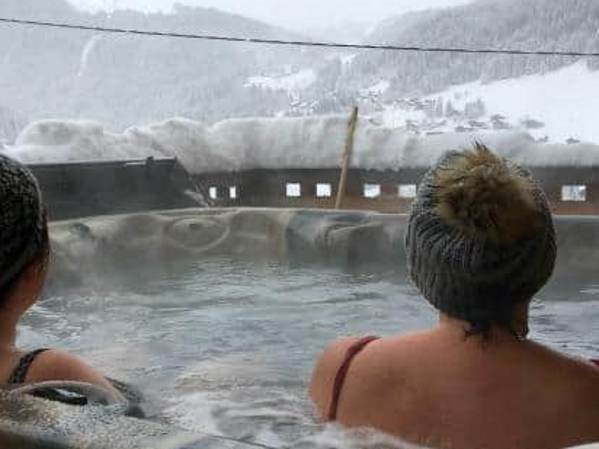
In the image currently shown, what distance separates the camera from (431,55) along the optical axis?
968 cm

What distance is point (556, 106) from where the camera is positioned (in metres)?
7.93

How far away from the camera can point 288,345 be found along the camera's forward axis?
2.31 m

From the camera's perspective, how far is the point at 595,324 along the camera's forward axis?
2.47 metres

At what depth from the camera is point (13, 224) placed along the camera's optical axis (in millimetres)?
1031

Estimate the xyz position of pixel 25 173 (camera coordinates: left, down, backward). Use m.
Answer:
(0.38, -0.07, -1.09)

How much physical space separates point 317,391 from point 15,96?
16680 mm

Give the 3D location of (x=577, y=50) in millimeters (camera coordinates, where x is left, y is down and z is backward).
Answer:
(-3032, -1910, -9170)

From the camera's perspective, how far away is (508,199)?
0.92 meters

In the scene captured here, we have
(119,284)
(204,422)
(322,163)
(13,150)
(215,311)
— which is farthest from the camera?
(322,163)

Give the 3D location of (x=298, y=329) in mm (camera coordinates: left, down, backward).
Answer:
(4, 325, -2507)

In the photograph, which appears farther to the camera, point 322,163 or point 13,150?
point 322,163

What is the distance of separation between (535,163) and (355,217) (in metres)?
1.67

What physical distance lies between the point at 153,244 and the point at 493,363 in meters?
2.74

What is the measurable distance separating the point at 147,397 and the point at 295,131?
425 cm

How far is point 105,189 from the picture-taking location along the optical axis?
428 centimetres

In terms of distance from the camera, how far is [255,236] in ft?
11.9

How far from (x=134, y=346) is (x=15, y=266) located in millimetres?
1319

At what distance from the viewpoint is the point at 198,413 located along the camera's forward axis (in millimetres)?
1507

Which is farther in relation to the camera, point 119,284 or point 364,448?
point 119,284

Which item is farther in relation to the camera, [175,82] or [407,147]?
[175,82]

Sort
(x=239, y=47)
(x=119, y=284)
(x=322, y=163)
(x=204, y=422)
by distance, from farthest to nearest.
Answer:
(x=239, y=47)
(x=322, y=163)
(x=119, y=284)
(x=204, y=422)

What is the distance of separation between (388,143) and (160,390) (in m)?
3.74
